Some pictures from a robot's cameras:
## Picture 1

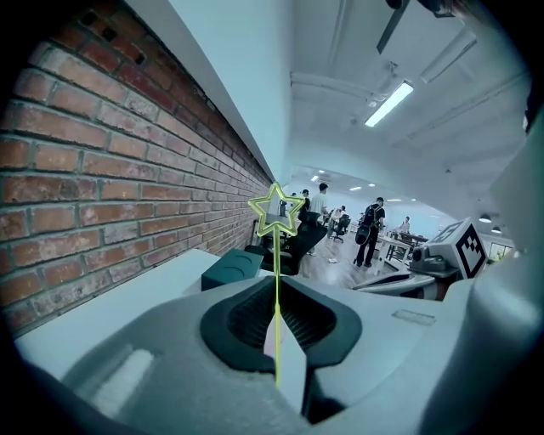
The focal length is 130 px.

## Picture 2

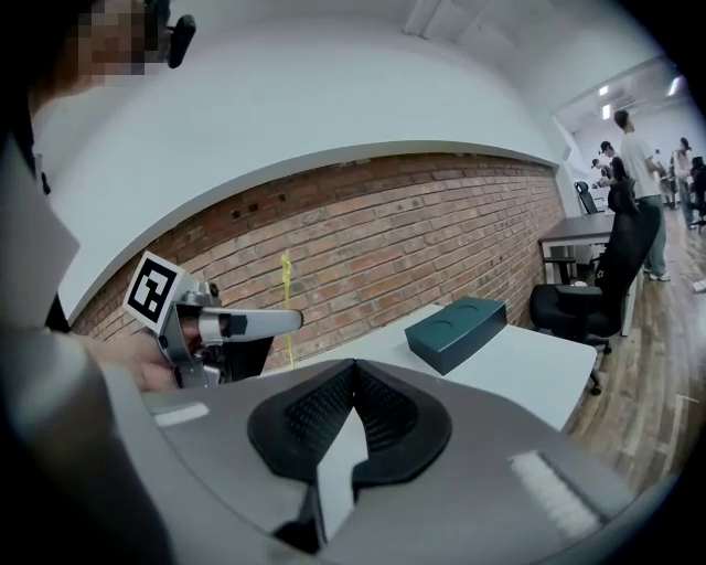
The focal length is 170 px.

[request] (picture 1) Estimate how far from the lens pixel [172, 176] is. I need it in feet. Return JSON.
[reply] {"value_ft": 1.2}
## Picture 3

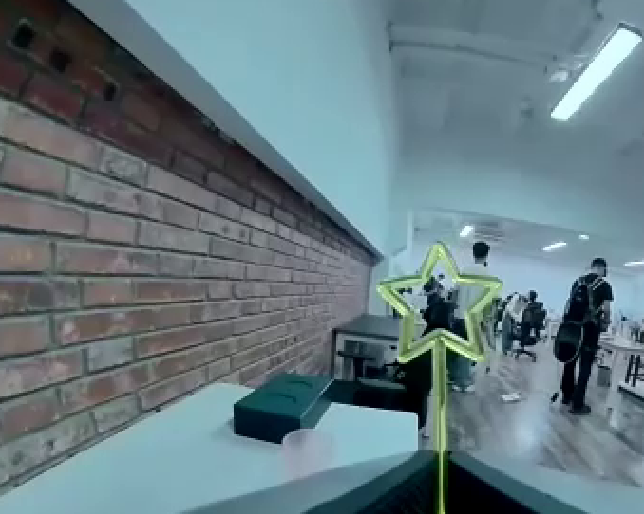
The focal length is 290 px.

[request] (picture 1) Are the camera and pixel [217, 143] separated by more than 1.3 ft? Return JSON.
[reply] {"value": true}
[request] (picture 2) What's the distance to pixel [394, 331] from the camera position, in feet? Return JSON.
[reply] {"value_ft": 2.0}
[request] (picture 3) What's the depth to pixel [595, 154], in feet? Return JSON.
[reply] {"value_ft": 8.0}
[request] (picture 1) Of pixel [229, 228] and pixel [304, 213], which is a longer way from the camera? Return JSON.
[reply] {"value": "pixel [304, 213]"}
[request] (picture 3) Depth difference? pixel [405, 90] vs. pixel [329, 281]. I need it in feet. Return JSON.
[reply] {"value_ft": 2.7}
